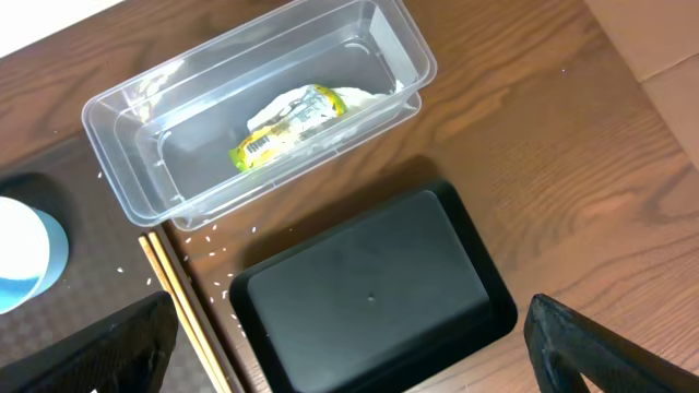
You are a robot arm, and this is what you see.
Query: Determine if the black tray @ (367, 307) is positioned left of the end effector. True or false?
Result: False
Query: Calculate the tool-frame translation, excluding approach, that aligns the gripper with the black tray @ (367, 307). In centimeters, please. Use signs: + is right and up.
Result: [2.3, -21.5]
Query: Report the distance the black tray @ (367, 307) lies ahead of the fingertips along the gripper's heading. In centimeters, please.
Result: 24.4
